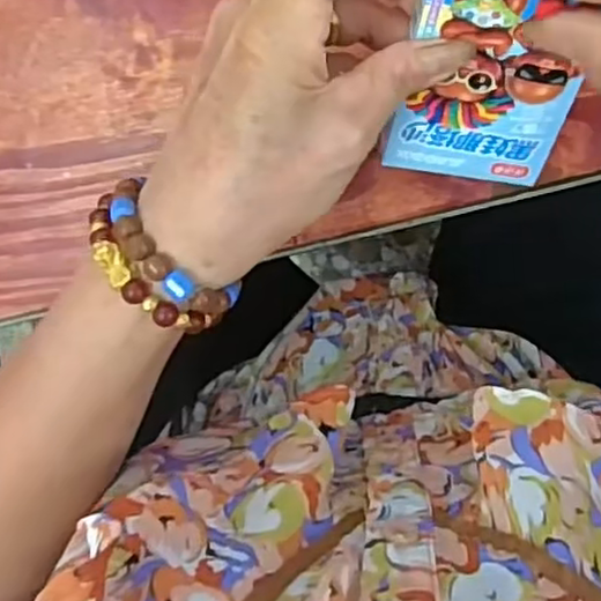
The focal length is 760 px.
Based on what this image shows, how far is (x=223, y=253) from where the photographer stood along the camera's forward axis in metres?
0.252

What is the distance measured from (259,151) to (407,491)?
0.461 feet

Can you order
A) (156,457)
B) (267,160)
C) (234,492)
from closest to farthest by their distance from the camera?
(267,160), (234,492), (156,457)

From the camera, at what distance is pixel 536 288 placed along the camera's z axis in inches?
22.26

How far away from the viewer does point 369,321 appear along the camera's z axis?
0.455m

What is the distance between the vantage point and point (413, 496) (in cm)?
29.1

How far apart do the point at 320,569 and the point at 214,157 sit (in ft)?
0.430

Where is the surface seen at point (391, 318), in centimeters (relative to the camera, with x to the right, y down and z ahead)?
(5.4, 1.0, 45.1)

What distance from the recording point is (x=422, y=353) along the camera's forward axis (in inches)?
16.87

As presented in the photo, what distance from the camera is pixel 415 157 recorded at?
299 millimetres

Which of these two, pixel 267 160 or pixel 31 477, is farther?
pixel 31 477

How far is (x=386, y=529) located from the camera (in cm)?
27.3

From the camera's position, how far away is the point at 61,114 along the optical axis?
39.9 centimetres

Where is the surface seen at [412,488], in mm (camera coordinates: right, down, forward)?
(43, 69, 298)

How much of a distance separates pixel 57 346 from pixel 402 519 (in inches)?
5.14

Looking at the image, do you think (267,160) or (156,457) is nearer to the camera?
(267,160)

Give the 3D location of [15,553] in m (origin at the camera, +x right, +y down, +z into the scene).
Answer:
(-0.096, 0.084, 0.300)

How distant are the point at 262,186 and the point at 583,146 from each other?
21.3 cm

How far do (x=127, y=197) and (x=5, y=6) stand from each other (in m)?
0.193

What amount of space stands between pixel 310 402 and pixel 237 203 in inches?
4.07

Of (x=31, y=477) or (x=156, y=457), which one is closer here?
(x=31, y=477)

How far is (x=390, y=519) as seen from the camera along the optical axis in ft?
0.918

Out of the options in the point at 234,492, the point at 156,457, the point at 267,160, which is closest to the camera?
the point at 267,160
